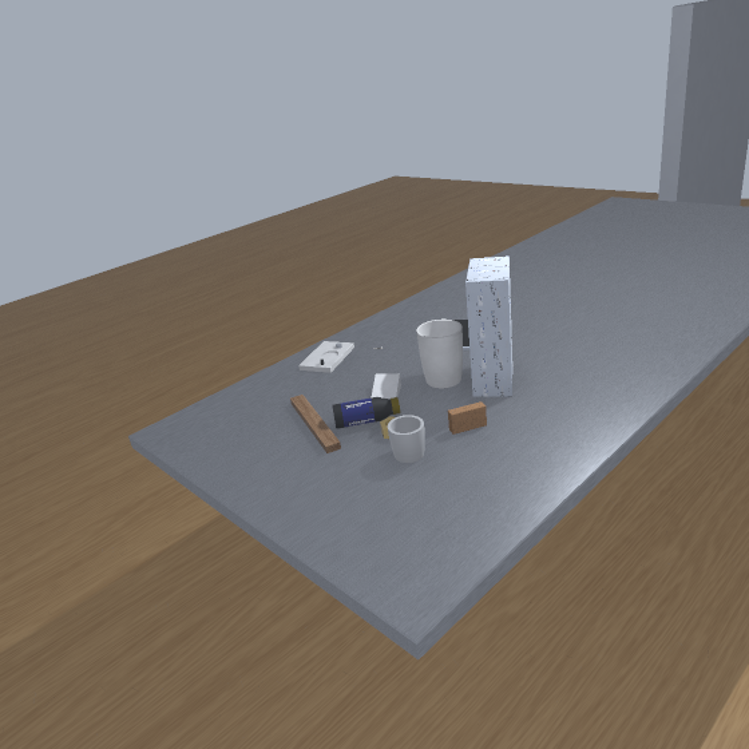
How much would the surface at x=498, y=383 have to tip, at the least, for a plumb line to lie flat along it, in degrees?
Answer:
0
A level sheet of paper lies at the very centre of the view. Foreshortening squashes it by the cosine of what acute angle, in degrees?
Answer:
63
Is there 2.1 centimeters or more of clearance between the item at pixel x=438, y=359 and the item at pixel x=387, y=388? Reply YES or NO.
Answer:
YES.
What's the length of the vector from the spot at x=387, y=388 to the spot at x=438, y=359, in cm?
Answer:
11.2
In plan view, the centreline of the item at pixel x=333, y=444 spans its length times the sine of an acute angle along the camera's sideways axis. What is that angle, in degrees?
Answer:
20
